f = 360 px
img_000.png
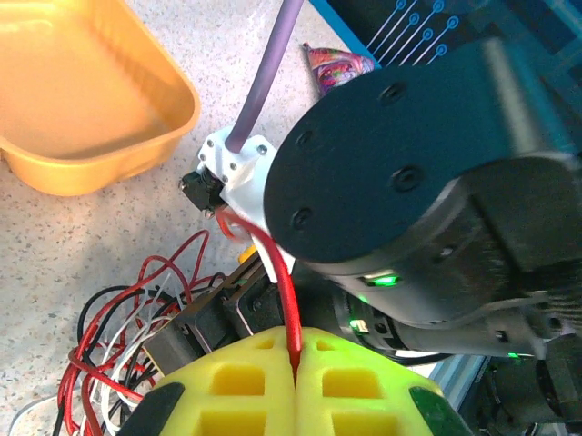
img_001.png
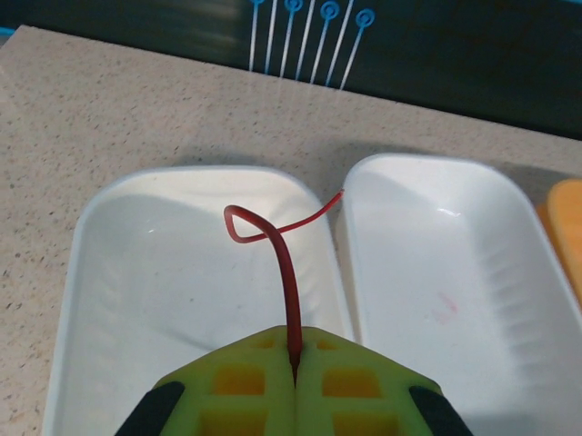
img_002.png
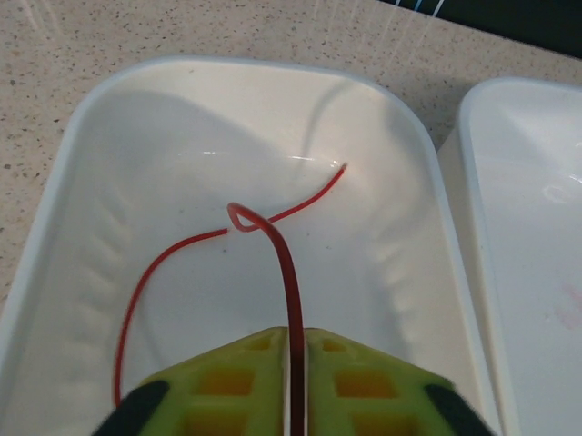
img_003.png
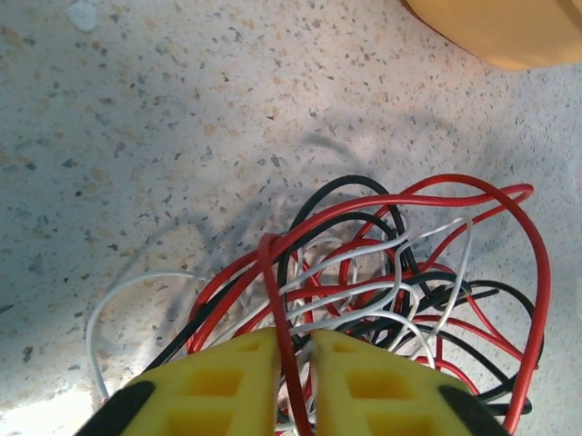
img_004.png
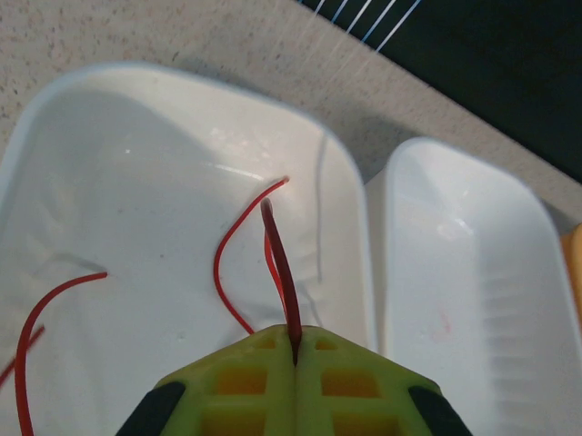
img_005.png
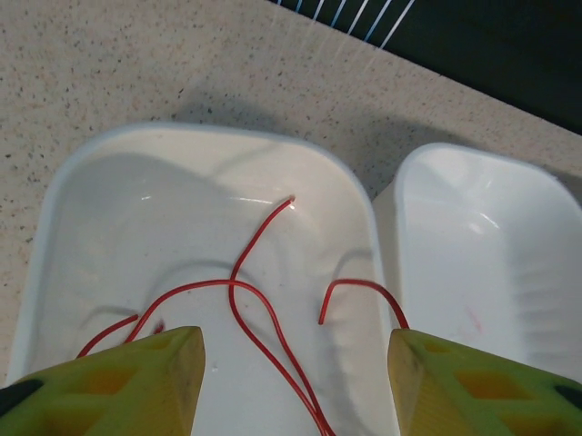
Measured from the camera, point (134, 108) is 25 centimeters away.
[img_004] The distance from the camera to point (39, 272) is 17 centimeters.
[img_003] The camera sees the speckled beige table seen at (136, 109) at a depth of 11 centimeters.
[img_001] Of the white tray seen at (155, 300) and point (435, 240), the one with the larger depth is point (435, 240).
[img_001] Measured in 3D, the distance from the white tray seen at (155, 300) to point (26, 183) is 16 centimeters.
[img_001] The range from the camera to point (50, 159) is 31 centimeters.
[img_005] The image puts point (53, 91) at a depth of 24 centimeters.
